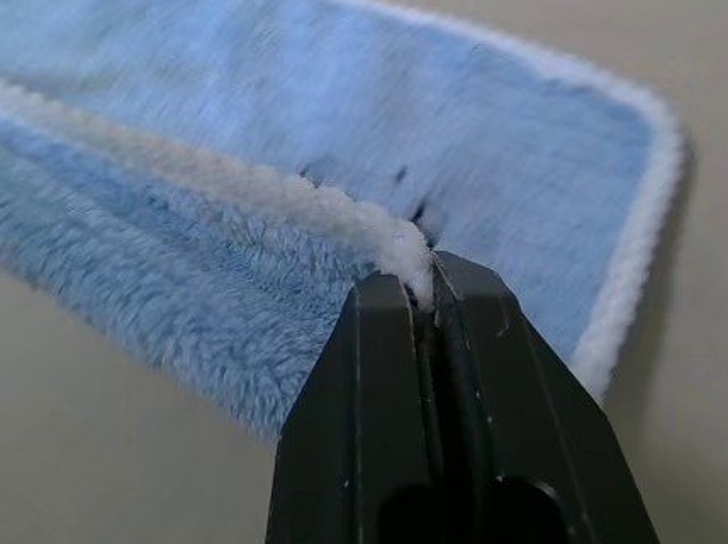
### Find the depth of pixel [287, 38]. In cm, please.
Roughly 21.8 centimeters.

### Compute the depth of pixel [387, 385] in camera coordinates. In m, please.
About 0.066 meters from the camera.

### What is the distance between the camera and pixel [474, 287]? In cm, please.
Roughly 8.0 centimeters.

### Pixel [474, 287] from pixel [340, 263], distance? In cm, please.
3.1 centimeters

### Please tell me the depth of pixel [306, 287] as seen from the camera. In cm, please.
Roughly 10.4 centimeters.

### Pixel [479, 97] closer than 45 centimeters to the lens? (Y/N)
Y

